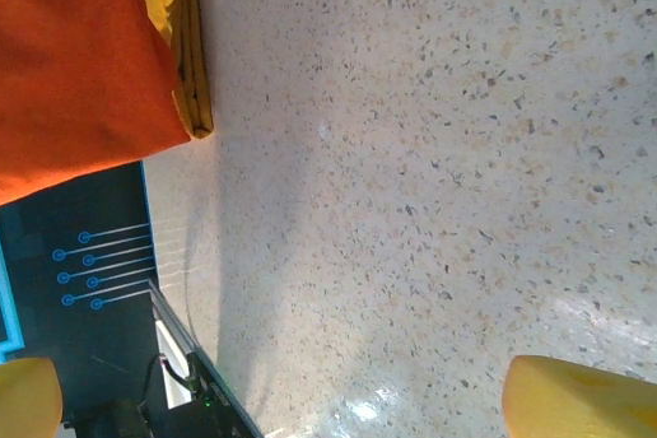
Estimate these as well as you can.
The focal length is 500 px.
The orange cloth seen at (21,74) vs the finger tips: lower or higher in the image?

The orange cloth seen at (21,74) is higher in the image.

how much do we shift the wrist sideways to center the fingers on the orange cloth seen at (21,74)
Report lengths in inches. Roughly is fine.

In the left-right direction, the orange cloth seen at (21,74) is displaced from the claw by 7 in left.

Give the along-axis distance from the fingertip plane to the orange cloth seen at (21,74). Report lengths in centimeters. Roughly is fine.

Along the tool axis, the orange cloth seen at (21,74) sits beyond the tool tip by 26 cm.

